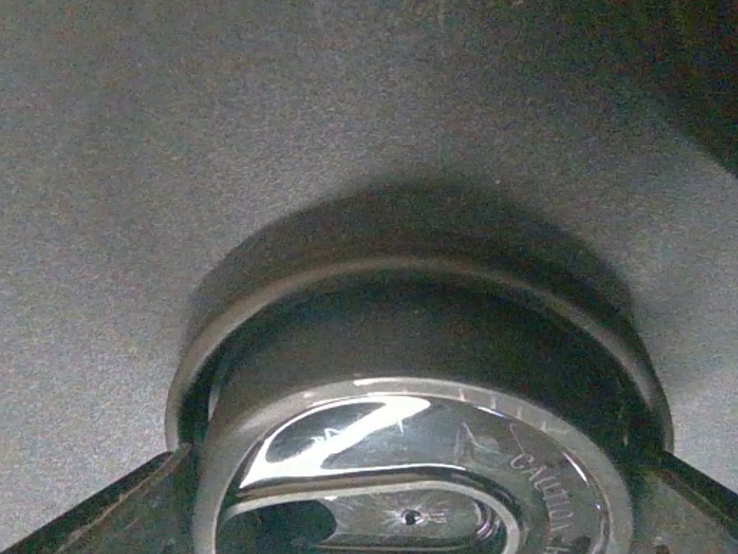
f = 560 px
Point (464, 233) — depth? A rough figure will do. About 3 inches
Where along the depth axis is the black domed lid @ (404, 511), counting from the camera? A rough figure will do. About 4 inches
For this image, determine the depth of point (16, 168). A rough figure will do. About 3 inches
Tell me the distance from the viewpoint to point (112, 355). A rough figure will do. About 4 inches
